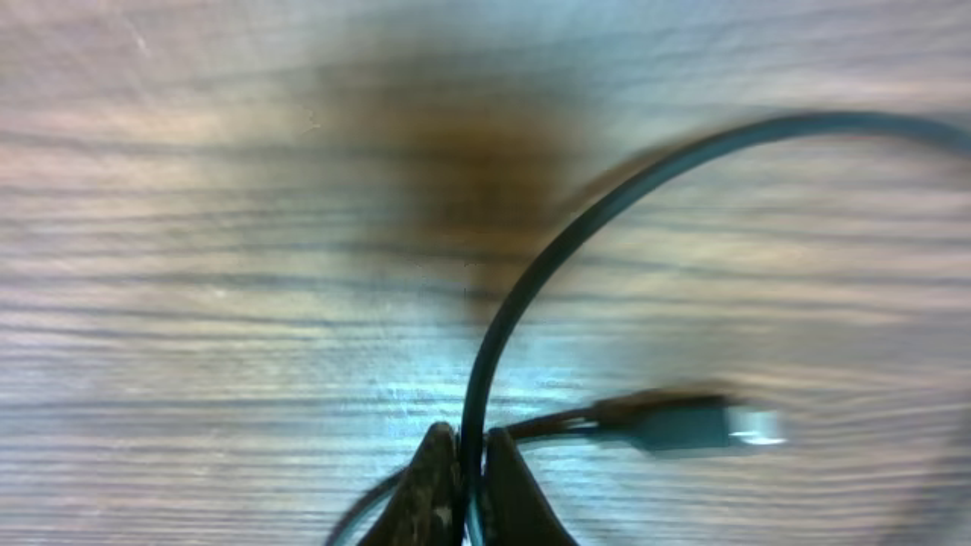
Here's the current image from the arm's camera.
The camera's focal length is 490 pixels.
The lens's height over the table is 10.9 cm.
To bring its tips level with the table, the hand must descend 3.0 cm.
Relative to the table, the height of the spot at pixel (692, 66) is 0.0 cm.
